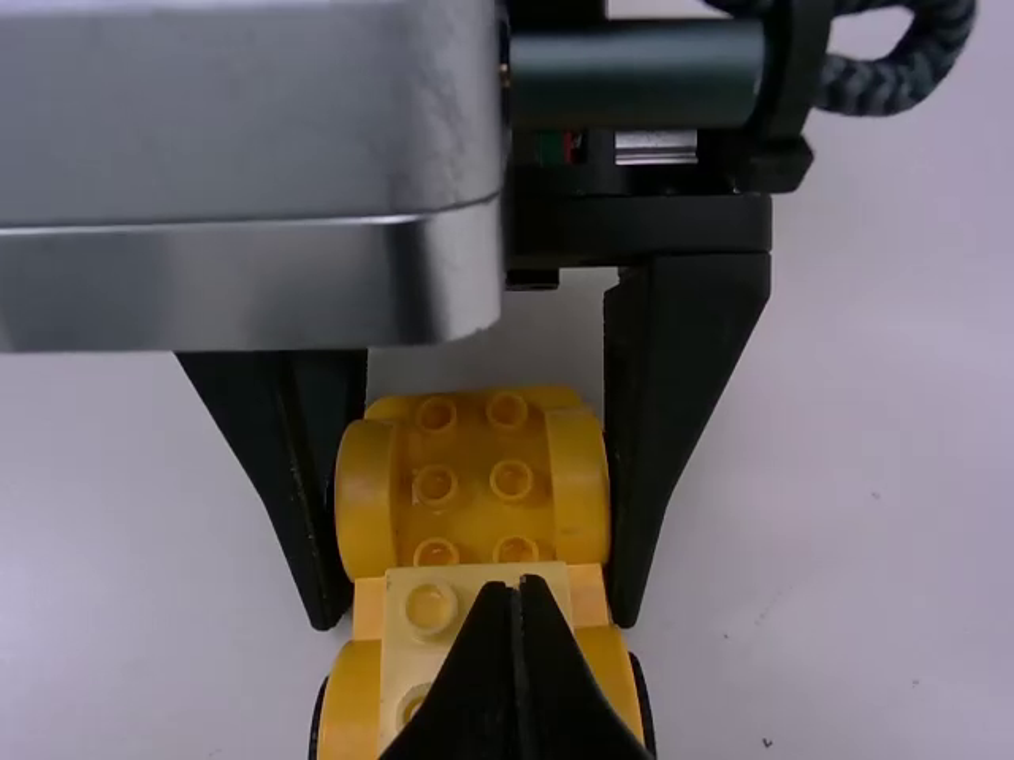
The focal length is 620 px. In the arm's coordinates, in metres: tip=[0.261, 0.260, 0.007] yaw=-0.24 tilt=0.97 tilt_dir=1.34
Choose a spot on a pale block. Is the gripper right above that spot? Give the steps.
Pale block: pixel (415, 654)
Spot straight below the gripper: (517, 652)
Error right in the picture ≈ -0.016 m
Error up in the picture ≈ -0.005 m
Picture right, in the arm's axes = (cos(yaw), sin(yaw)) = (cos(-0.24), sin(-0.24)) = (0.971, -0.238)
Picture up, in the arm's axes = (-sin(yaw), cos(yaw)) = (0.238, 0.971)
Move = error right × picture right + error up × picture up = -0.016 × (0.971, -0.238) + (-0.005) × (0.238, 0.971) = (-0.017, -0.001) m
Goal = tip + move = (0.261, 0.260) + (-0.017, -0.001) = (0.244, 0.259) m
Distance to move = √((-0.017)² + (-0.001)²) = 0.017 m
Lined up (within 0.02 m)? 0.017 < 0.02, so yes
